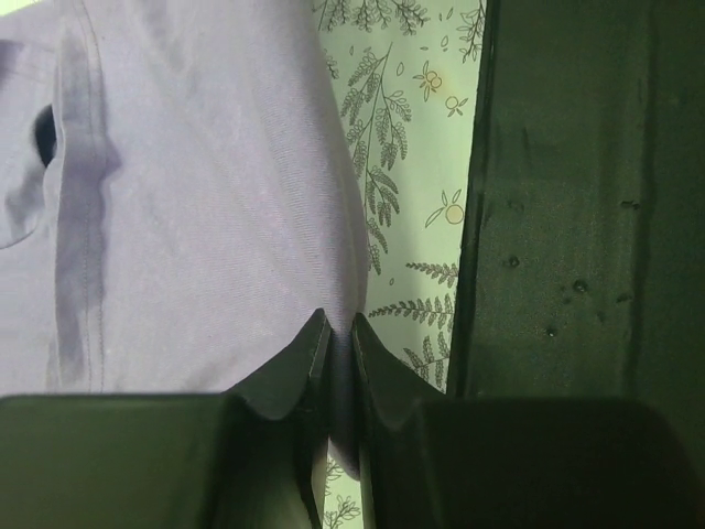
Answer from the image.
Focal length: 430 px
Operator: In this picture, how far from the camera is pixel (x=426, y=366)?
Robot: Approximately 187 millimetres
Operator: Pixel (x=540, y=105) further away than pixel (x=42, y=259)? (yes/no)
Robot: No
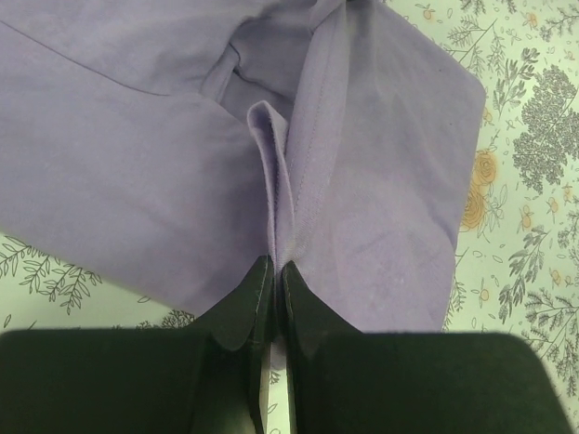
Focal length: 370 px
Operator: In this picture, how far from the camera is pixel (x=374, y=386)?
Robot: Approximately 31 millimetres
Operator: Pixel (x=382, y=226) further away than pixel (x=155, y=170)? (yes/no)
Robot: Yes
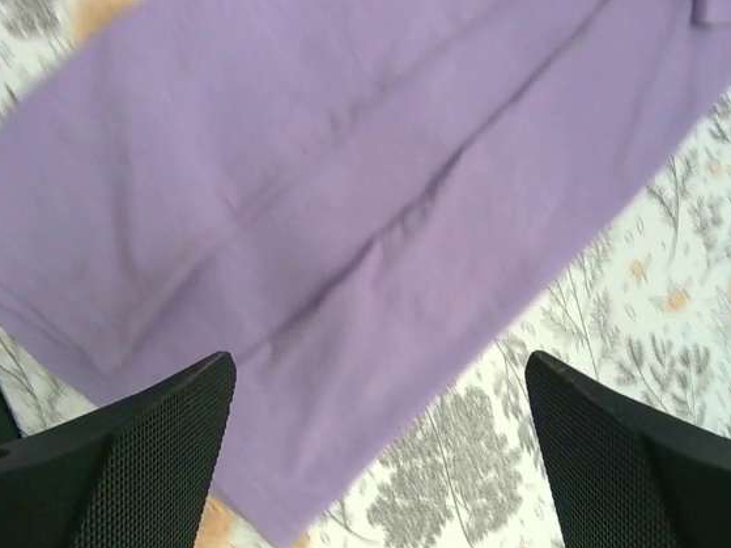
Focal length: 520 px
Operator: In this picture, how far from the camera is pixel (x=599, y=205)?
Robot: Approximately 317 millimetres
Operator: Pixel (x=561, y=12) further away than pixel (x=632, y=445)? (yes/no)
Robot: Yes
